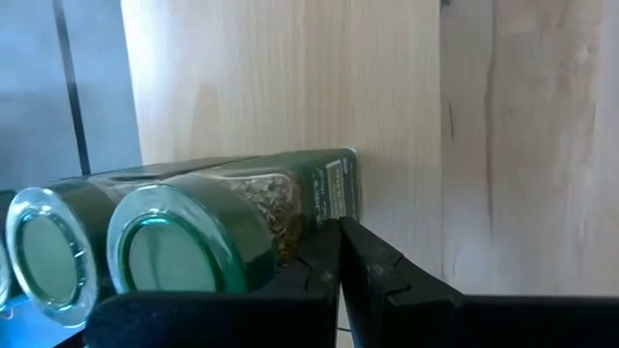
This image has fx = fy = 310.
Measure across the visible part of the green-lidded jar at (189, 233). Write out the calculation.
Physical size ≈ 4.2 cm
Edge pixels: (108, 233), (270, 233)
Apparent size = 270 − 108 = 162 px
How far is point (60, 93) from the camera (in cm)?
152.0
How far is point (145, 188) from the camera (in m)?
0.08
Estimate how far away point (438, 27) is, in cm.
13.6
